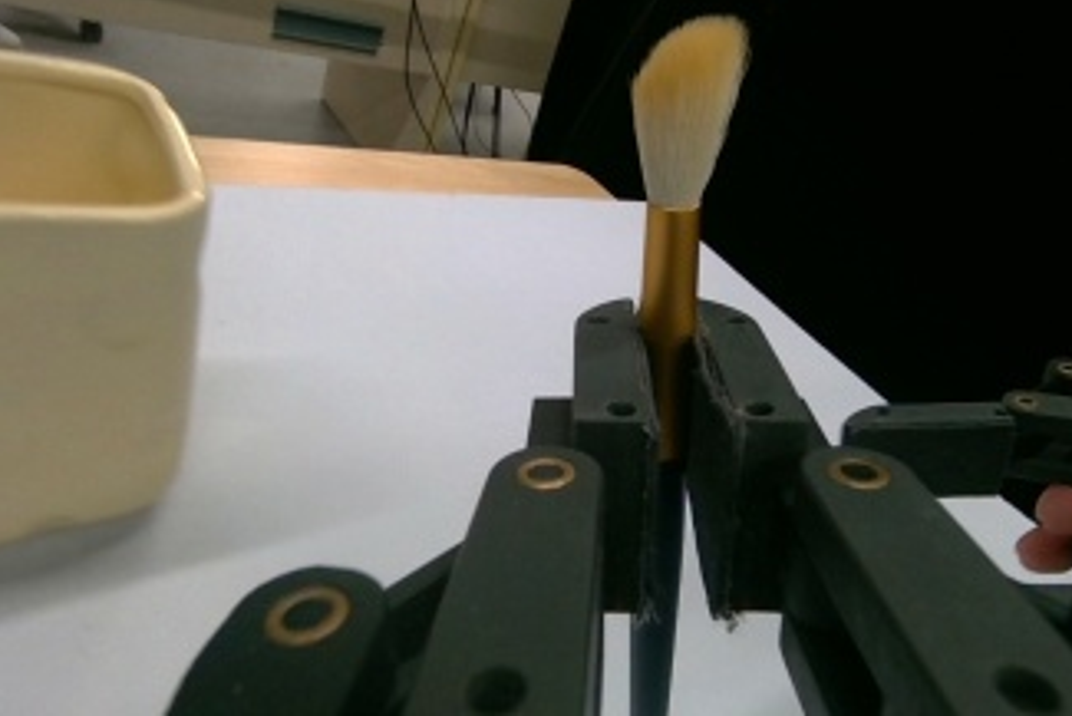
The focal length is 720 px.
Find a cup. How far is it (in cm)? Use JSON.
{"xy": [44, 179], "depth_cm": 20.8}
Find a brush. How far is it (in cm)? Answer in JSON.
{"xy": [687, 80], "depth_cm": 8.2}
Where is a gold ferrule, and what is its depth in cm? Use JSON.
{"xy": [671, 226], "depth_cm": 9.1}
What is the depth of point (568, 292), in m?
0.421
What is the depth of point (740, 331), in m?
0.098
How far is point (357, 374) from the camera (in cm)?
30.0
